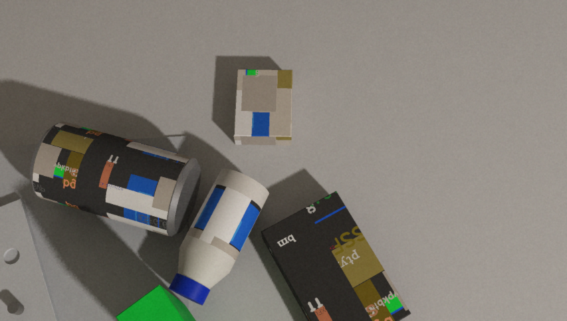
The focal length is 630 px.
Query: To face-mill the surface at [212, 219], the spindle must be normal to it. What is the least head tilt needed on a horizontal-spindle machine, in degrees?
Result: 77 degrees
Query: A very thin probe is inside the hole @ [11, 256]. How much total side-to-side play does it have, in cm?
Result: 1.3 cm
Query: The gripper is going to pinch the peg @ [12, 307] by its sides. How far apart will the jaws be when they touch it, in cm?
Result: 0.9 cm
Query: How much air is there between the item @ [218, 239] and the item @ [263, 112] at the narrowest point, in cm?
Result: 3.5 cm
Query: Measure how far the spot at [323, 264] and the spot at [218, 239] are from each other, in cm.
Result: 8.6 cm
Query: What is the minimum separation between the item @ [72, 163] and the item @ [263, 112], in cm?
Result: 4.1 cm
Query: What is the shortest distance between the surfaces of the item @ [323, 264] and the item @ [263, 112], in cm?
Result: 6.2 cm
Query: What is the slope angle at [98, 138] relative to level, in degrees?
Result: 42 degrees
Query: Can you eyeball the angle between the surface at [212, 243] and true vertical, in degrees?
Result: 80 degrees
